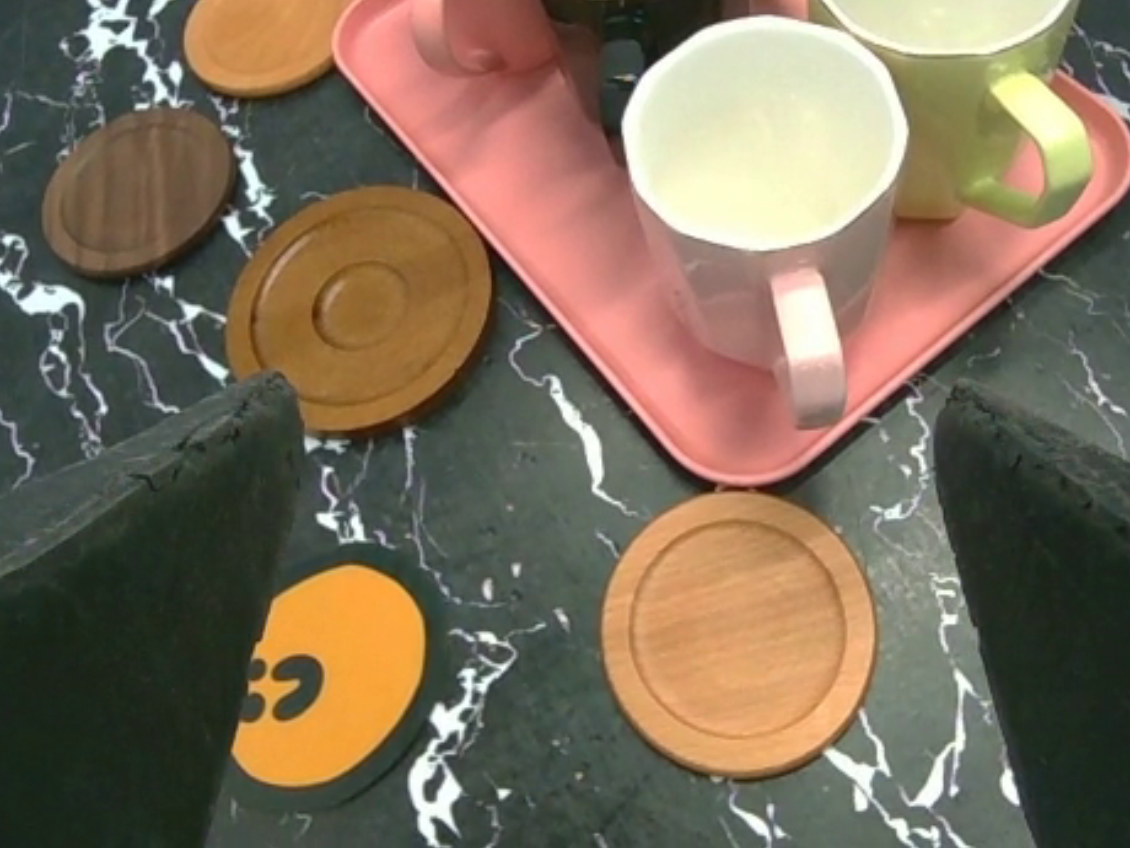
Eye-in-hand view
If the ringed orange-brown coaster at pixel [740, 605] were pushed directly toward the centre of the photo, which way would it move in the image, right or left?
Answer: left
Swinging the camera right or left: which one points it more at the ringed orange-brown coaster at pixel [740, 605]?
Answer: right
